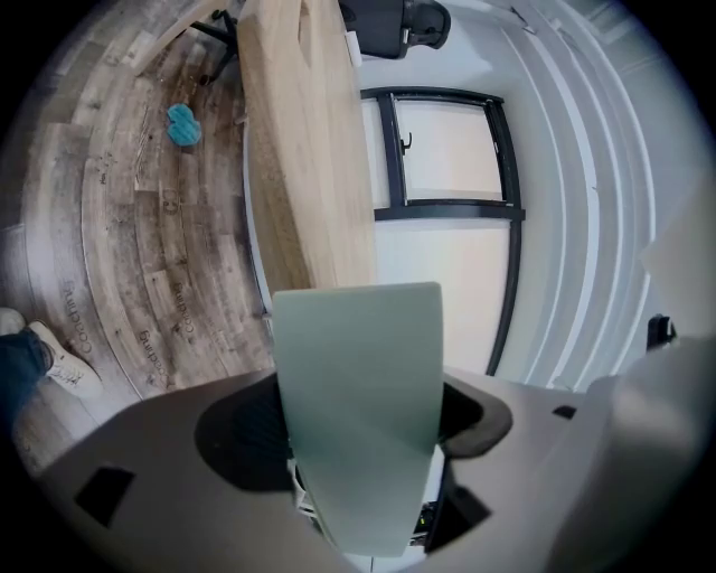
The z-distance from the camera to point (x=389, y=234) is 102.8 cm.
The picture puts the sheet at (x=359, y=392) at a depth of 6.5 cm.
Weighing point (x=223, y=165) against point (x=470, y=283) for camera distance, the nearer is point (x=223, y=165).
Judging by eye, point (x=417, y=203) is 89.9 cm from the camera.
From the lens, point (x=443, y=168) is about 85.3 cm away.
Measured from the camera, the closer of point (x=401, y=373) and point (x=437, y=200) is point (x=401, y=373).
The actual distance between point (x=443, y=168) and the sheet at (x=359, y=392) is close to 121.8 cm.
